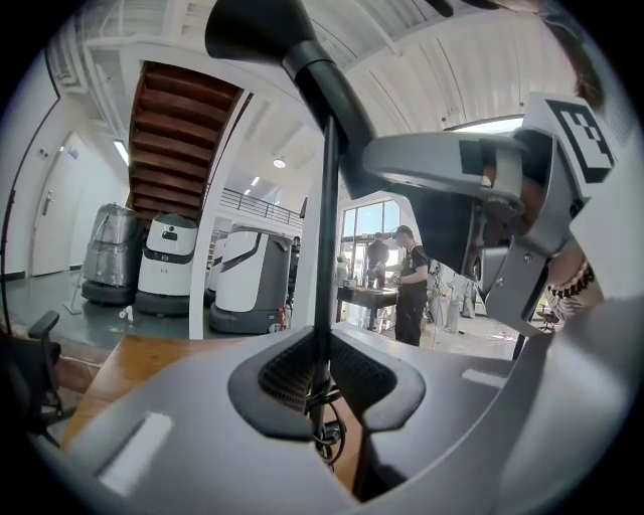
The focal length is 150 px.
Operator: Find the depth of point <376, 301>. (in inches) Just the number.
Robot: 54.4
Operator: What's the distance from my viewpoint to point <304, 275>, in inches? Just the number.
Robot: 50.9
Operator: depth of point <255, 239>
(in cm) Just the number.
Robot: 135.3
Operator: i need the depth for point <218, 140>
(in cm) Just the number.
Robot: 137.0
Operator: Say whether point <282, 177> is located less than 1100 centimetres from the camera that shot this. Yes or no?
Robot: yes
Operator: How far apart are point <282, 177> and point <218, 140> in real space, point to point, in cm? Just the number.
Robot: 533.5
